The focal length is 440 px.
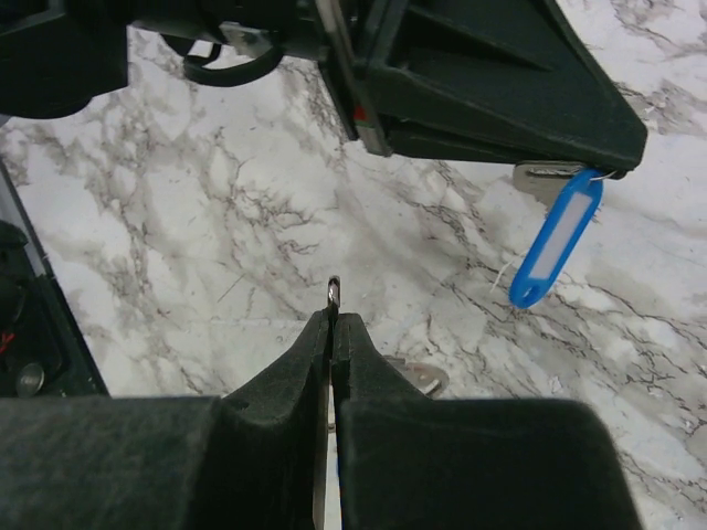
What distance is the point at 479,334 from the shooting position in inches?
11.71

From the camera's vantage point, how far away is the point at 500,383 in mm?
284

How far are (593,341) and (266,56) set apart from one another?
0.253 m

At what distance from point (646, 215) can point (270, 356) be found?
0.937ft

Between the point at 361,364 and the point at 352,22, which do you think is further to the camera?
the point at 352,22

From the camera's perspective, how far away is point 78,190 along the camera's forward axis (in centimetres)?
45.2

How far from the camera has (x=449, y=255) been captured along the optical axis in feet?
1.051

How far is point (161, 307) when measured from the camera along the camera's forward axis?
377 mm

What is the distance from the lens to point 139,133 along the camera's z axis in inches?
17.84

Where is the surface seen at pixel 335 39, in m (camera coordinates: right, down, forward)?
(-0.006, -0.064, 0.121)

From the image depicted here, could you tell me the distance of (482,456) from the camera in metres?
0.031

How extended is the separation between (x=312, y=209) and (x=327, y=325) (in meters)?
0.248

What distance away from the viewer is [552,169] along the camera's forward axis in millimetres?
137

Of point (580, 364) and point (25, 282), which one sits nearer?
point (580, 364)

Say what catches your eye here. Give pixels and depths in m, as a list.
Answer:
- blue-tagged key (556, 237): 0.133 m

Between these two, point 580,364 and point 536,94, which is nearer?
point 536,94

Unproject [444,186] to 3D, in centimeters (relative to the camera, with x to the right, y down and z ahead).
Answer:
(6.9, -6.3, 33.9)

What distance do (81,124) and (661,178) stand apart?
561 mm
